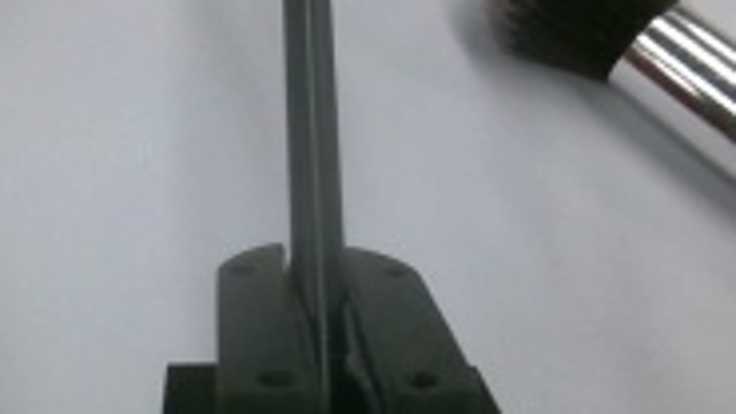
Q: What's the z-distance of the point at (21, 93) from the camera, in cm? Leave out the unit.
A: 18.9
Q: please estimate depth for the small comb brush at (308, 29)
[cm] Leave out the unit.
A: 14.7
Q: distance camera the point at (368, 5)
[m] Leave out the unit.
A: 0.200
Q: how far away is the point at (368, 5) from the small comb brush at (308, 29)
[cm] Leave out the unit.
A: 5.6
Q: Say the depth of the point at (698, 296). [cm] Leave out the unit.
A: 17.2
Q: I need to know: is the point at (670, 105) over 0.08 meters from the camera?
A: yes
